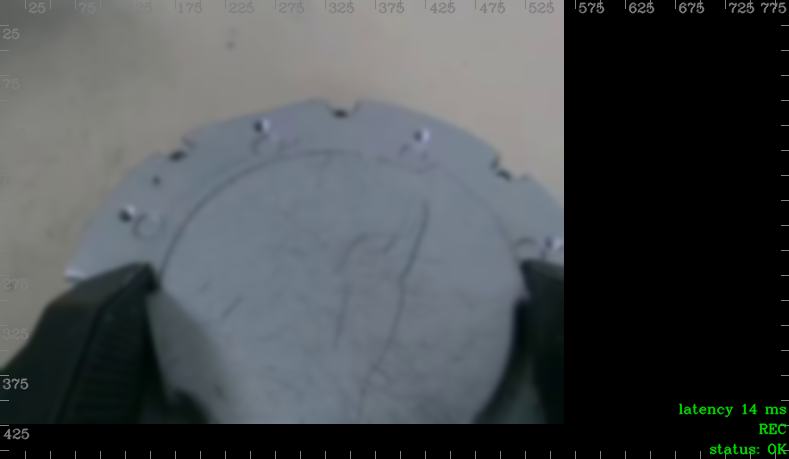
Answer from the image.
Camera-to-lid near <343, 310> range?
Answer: Around 9 cm.
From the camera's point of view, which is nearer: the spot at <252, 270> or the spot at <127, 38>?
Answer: The spot at <252, 270> sits closer.
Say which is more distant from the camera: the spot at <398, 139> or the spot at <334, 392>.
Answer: The spot at <398, 139> is further.
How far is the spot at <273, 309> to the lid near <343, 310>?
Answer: Approximately 1 cm.
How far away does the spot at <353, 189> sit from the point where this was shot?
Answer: That's 10 cm.
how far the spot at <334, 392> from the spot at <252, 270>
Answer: 2 cm
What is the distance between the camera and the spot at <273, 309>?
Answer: It's roughly 9 cm from the lens.
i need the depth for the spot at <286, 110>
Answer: Approximately 12 cm.
